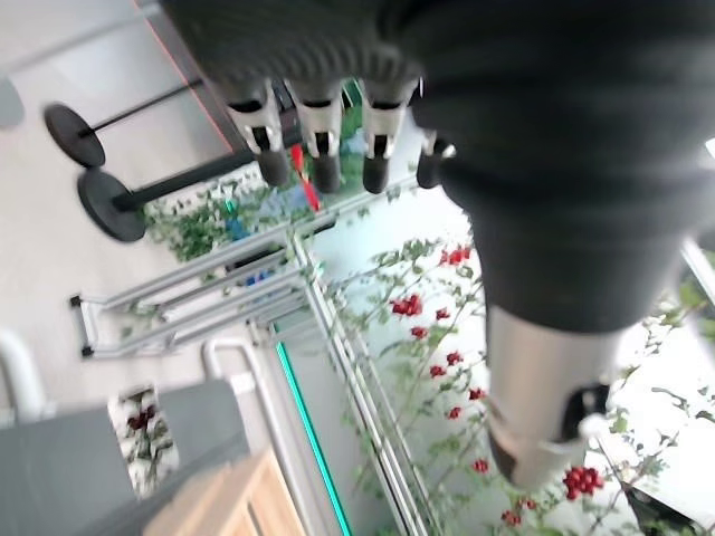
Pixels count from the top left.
Between the spot at (86, 352) and the spot at (87, 229), the object deeper in the scene is the spot at (87, 229).
Between the spot at (148, 360) and the spot at (64, 334), the object deeper in the scene is the spot at (148, 360).
Between the spot at (354, 382) and the spot at (152, 235), the object deeper in the scene is the spot at (152, 235).
Along the camera's viewing axis, the spot at (458, 83) is sixty-four millimetres out.
